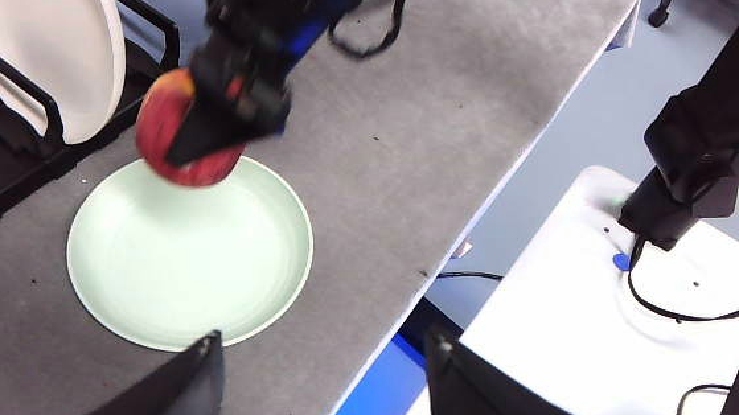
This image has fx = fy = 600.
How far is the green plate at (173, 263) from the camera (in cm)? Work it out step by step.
Actual size ≈ 19.6 cm
Edge pixels: (67, 257), (311, 251)
Size in pixels = √((311 - 67)² + (257 - 251)²) = 244 px
Distance from the camera = focal length × actual size / size in pixels = 600 × 19.6 / 244 = 48.2 cm
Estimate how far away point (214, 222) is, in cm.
53.2
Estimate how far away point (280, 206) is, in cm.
54.0
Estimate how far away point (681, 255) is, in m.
0.585
